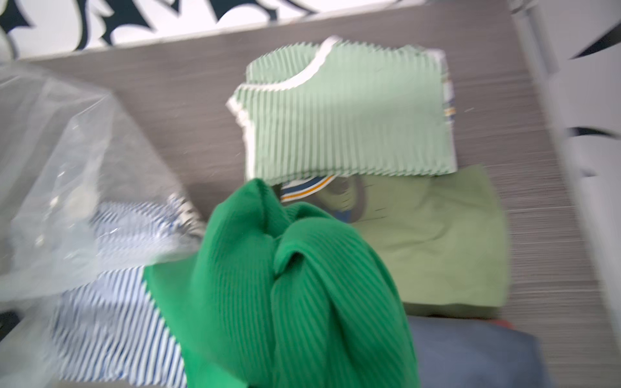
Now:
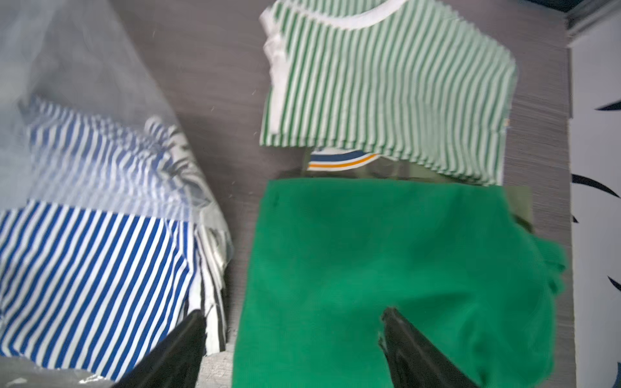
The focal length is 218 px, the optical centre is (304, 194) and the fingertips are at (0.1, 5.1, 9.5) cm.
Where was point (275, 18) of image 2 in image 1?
[237, 101]
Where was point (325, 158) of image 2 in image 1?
[293, 189]
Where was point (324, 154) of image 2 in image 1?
[291, 187]
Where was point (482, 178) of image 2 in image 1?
[432, 170]
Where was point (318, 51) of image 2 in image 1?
[274, 111]
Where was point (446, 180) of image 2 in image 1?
[405, 179]
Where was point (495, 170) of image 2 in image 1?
[445, 158]
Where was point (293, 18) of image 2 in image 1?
[251, 95]
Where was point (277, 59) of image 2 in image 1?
[245, 127]
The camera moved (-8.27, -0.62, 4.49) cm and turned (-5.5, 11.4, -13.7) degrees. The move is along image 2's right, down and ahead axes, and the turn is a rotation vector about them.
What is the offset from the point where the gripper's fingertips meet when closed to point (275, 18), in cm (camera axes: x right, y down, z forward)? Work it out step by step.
Match in image 1: (237, 101)
Lens distortion: small
Without the rotation = (237, 101) rotated by (5.5, -11.4, 13.7) degrees = (212, 46)
Disparity in x = 212 - 275 = -63 px
Pixels from centre = 212 - 304 = -92 px
Depth = (focal length · move right - pixels from centre · move ahead) / disparity = (218 · (-8.27) - (-92) · 4.49) / (-63) = (-1802.86 - (-413.08)) / (-63) = -1389.78 / (-63) = 22.1 cm
Right of the camera ≈ -2.9 cm
Down from the camera ≈ -16.7 cm
Offset = (right, down, depth) - fingertips = (-2.9, -16.7, 22.1) - (0.1, 5.1, 9.5) = (-3.0, -21.8, 12.6) cm
Is that point where the fingertips would close? no
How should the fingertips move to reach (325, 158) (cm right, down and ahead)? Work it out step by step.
Match in image 1: (293, 189)
Lens distortion: small
Without the rotation = (293, 189) rotated by (5.5, -11.4, 13.7) degrees = (253, 160)
Disparity in x = 253 - 325 = -72 px
Pixels from centre = 253 - 304 = -51 px
Depth = (focal length · move right - pixels from centre · move ahead) / disparity = (218 · (-8.27) - (-51) · 4.49) / (-72) = (-1802.86 - (-228.99)) / (-72) = -1573.87 / (-72) = 21.9 cm
Right of the camera ≈ 2.2 cm
Down from the camera ≈ -3.4 cm
Offset = (right, down, depth) - fingertips = (2.2, -3.4, 21.9) - (0.1, 5.1, 9.5) = (2.1, -8.5, 12.4) cm
Is that point where the fingertips would close? no
